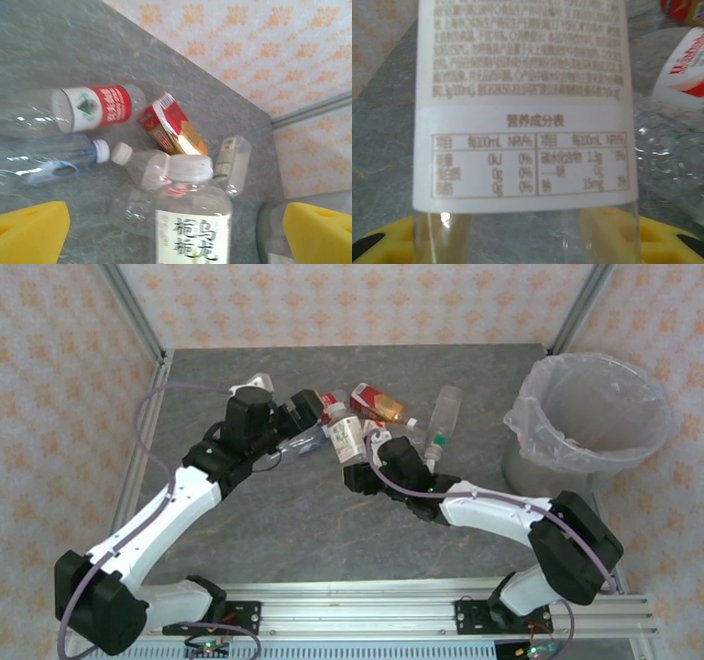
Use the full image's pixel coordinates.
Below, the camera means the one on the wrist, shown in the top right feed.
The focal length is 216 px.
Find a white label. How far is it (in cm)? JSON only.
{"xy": [525, 104], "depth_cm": 5.8}
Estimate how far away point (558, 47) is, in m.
0.062
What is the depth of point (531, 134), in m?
0.058
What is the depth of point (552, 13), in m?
0.063
